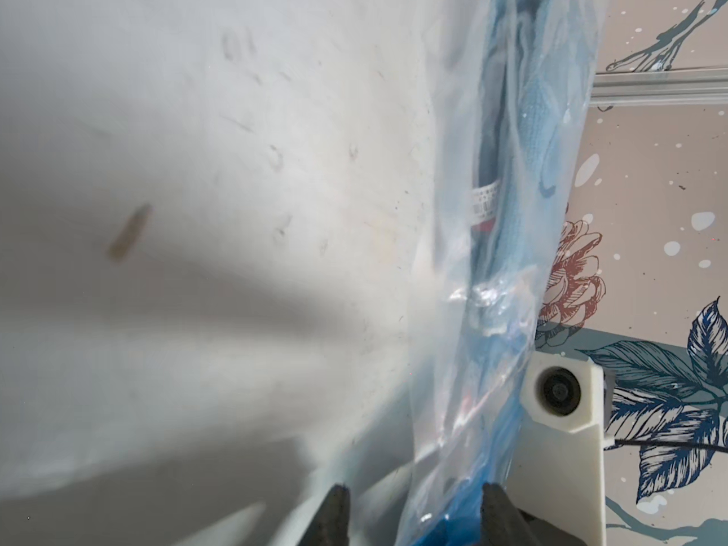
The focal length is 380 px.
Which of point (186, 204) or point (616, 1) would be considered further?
point (616, 1)

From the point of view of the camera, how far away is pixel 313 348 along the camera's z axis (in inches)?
3.75

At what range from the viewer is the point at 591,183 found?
67.6 centimetres

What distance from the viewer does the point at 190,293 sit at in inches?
2.58

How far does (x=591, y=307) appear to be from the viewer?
2.103 feet

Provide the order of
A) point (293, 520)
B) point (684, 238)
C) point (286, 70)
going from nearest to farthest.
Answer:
point (286, 70), point (293, 520), point (684, 238)

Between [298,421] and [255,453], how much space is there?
0.01 meters

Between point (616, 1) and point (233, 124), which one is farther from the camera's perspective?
point (616, 1)

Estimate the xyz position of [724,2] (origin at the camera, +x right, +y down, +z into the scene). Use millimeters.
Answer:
(503, -354, 475)

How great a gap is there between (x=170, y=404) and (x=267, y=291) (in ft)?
0.08

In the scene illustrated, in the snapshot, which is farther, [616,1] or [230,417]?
[616,1]

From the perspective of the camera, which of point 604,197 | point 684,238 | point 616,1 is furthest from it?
point 604,197

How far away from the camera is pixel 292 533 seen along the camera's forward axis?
9.9 centimetres

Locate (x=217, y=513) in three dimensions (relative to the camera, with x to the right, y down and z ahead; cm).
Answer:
(-2.8, 4.4, 7.7)

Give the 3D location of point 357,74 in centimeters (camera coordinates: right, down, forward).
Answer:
(-0.1, -4.3, 9.0)

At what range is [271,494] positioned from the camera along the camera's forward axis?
90 mm

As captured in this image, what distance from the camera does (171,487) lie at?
0.07 m

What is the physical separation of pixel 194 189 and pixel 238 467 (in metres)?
0.05

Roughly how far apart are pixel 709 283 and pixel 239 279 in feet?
2.47

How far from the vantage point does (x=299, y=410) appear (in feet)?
0.31

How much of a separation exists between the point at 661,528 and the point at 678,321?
31.4cm

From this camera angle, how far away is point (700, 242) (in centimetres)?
56.2

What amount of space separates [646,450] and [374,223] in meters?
0.71
